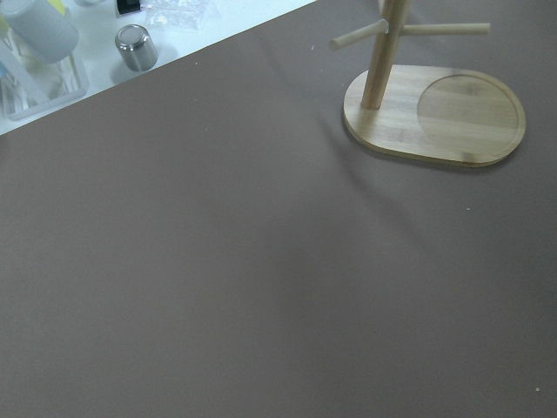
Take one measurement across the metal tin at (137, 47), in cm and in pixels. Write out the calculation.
True size ~ 5.6 cm
Opposite edges: (121, 55), (152, 40)
Size in pixels = sqrt((152 - 121)**2 + (55 - 40)**2) = 34 px
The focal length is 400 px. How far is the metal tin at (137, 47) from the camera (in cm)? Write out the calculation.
Distance = focal length * true size / size in pixels = 400 * 5.6 / 34 = 65.9 cm
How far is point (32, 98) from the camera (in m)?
0.65
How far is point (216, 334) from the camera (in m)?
0.41
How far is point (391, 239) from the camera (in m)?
0.45
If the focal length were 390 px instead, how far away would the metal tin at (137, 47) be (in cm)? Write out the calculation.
Distance = focal length * true size / size in pixels = 390 * 5.6 / 34 = 64.2 cm
